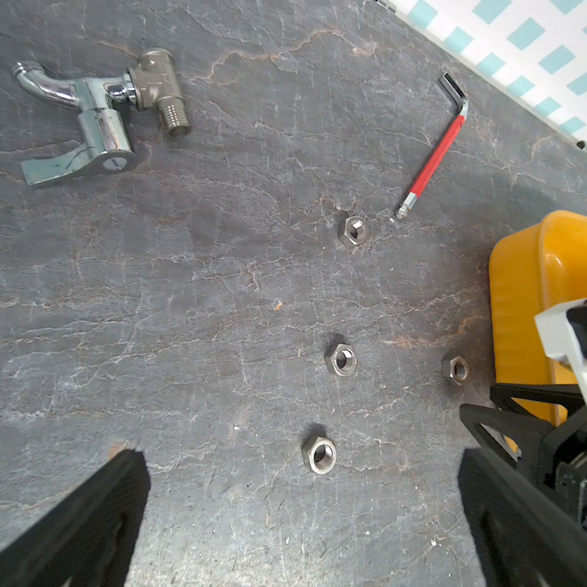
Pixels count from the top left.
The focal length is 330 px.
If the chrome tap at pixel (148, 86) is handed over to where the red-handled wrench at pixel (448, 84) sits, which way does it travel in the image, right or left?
right

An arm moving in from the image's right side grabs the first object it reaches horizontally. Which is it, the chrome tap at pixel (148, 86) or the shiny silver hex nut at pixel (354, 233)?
the shiny silver hex nut

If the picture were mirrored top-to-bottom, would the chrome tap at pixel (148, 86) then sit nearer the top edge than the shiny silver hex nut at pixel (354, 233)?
no

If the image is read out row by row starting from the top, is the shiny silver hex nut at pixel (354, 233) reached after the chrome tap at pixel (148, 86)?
yes

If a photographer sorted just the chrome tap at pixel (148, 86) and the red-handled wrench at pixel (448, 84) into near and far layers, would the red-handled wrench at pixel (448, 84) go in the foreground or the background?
the background

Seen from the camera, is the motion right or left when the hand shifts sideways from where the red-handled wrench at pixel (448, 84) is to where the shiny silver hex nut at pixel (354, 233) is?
left

